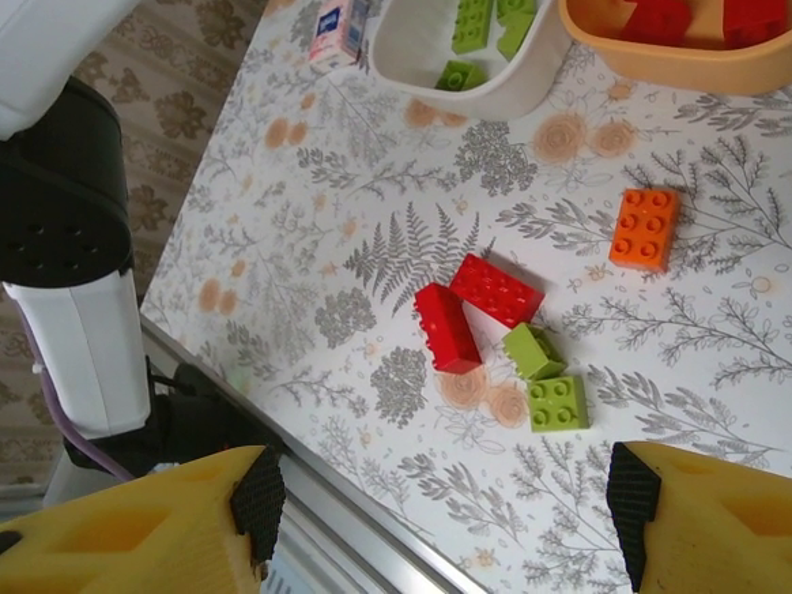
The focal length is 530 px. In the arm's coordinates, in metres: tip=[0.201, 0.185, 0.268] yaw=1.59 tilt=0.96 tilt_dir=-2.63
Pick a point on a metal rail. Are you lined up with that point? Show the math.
Metal rail: at (342, 540)
Spot straight below the gripper: (703, 462)
Error right in the picture ~ -0.272 m
Error up in the picture ~ -0.052 m
Picture right, in the arm's axes = (cos(yaw), sin(yaw)) = (cos(1.59), sin(1.59)) = (-0.019, 1.000)
Picture up, in the arm's axes = (-sin(yaw), cos(yaw)) = (-1.000, -0.019)
Move = error right * picture right + error up * picture up = -0.272 * (-0.019, 1.000) + (-0.052) * (-1.000, -0.019) = (0.057, -0.271) m
New position = tip + move = (0.201, 0.185) + (0.057, -0.271) = (0.258, -0.086) m
Distance to move = sqrt(0.057**2 + (-0.271)**2) = 0.277 m
Lined up (within 0.02 m)? 0.277 >= 0.02, so no
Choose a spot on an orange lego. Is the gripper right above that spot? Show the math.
Orange lego: at (647, 226)
Spot straight below the gripper: (703, 462)
Error right in the picture ~ -0.003 m
Error up in the picture ~ 0.134 m
Picture right, in the arm's axes = (cos(yaw), sin(yaw)) = (cos(1.59), sin(1.59)) = (-0.019, 1.000)
Picture up, in the arm's axes = (-sin(yaw), cos(yaw)) = (-1.000, -0.019)
Move = error right * picture right + error up * picture up = -0.003 * (-0.019, 1.000) + 0.134 * (-1.000, -0.019) = (-0.134, -0.006) m
New position = tip + move = (0.201, 0.185) + (-0.134, -0.006) = (0.067, 0.179) m
Distance to move = sqrt((-0.134)**2 + (-0.006)**2) = 0.134 m
Lined up (within 0.02 m)? 0.134 >= 0.02, so no
